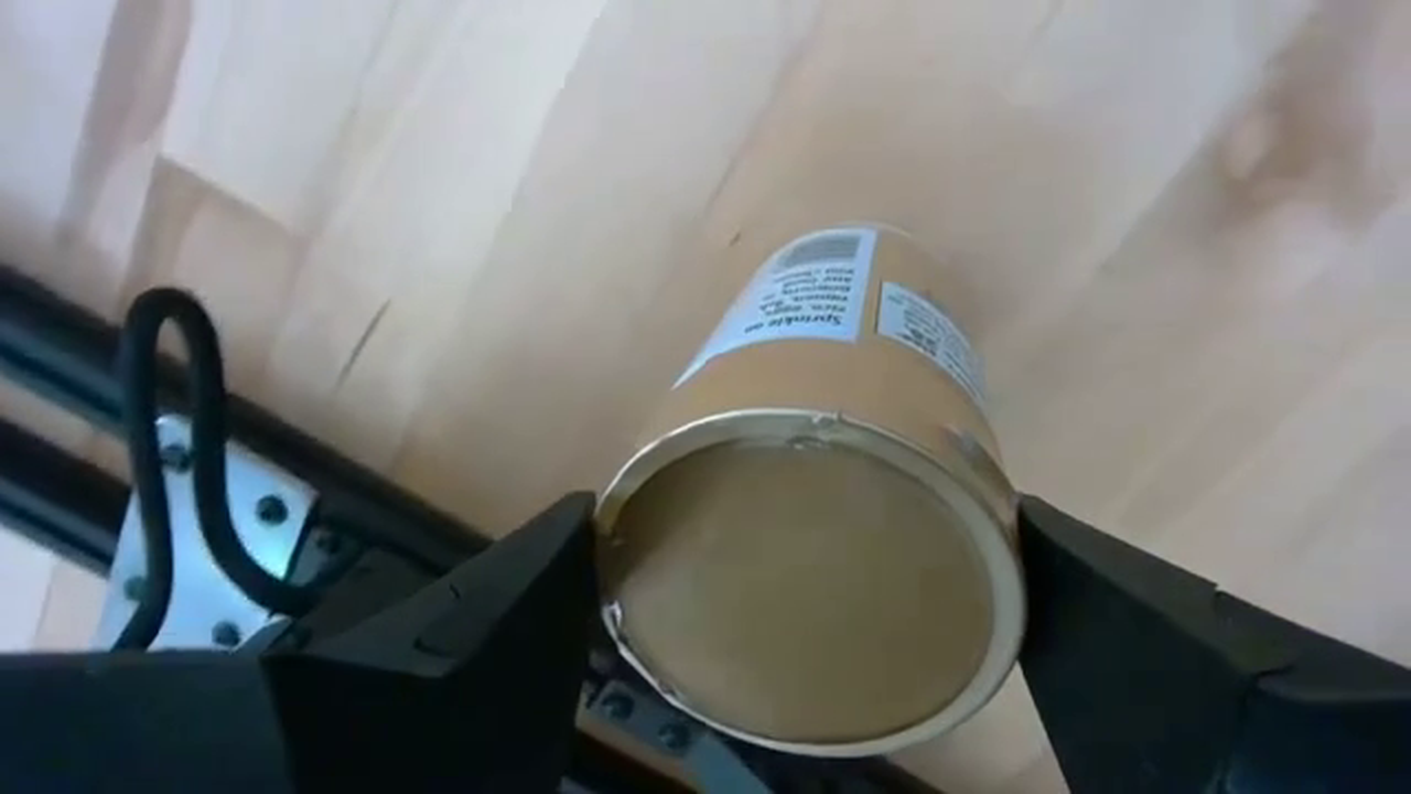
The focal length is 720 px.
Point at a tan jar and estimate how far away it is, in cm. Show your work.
Location: (816, 550)
Opposite edges: (609, 487), (1010, 487)
Size in the image = 1010 − 609 = 401 px
Actual size ≈ 5.1 cm
Depth = focal length × actual size / size in the image = 720 × 5.1 / 401 = 9.2 cm
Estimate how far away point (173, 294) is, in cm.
19.3
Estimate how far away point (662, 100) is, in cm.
18.1
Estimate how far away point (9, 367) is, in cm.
20.2
